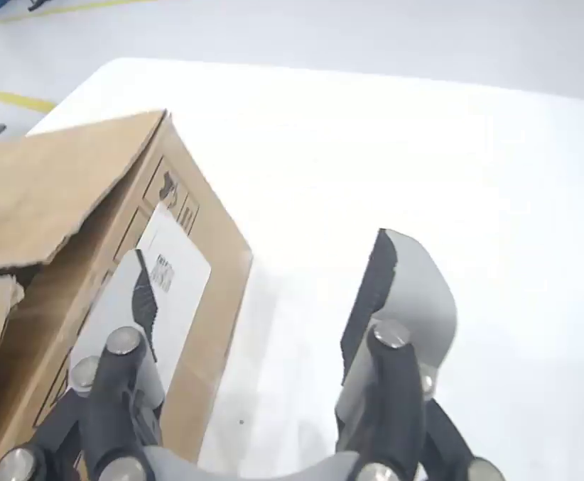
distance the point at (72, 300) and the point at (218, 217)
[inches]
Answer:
approx. 5.2 inches
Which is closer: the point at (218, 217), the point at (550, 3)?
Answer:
the point at (218, 217)
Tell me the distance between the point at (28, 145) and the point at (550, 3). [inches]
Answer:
approx. 78.9 inches
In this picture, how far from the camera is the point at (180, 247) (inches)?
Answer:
approx. 8.4 inches
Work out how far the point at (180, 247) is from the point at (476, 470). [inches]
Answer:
approx. 7.3 inches
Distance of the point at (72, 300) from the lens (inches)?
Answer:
approx. 5.5 inches
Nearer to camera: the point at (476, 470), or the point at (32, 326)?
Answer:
the point at (476, 470)
